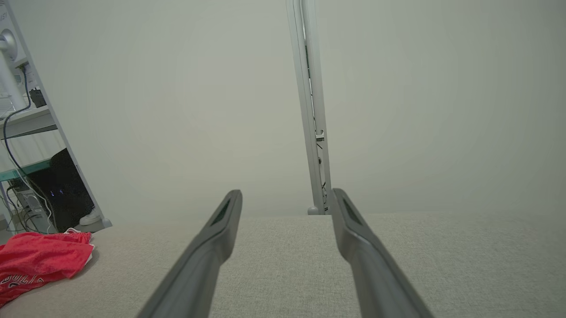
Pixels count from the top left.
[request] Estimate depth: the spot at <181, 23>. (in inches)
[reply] 24 inches.
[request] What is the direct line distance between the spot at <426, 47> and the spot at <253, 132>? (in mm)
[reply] 517 millimetres.
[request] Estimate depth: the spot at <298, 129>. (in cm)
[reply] 67 centimetres.
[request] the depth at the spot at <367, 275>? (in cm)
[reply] 7 centimetres.
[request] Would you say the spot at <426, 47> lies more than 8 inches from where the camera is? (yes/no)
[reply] Yes.
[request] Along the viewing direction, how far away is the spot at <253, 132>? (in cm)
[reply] 69 centimetres.
